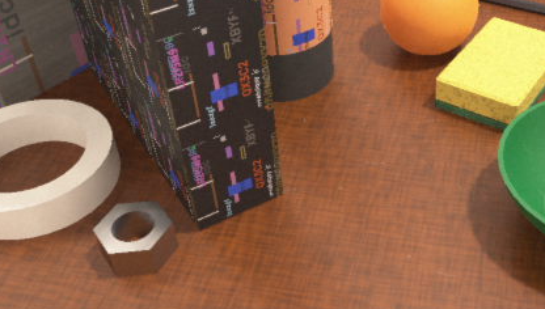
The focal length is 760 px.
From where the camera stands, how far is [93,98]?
0.573 metres

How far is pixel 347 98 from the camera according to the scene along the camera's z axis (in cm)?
54.7

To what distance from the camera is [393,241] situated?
0.440 meters

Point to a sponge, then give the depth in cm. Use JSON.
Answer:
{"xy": [499, 73], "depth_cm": 51.1}

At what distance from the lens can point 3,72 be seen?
55.2 centimetres

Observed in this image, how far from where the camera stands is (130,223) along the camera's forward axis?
0.456 metres

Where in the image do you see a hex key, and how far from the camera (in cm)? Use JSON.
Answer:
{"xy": [527, 4], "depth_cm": 61.0}

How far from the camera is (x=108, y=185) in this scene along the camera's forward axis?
1.608 feet
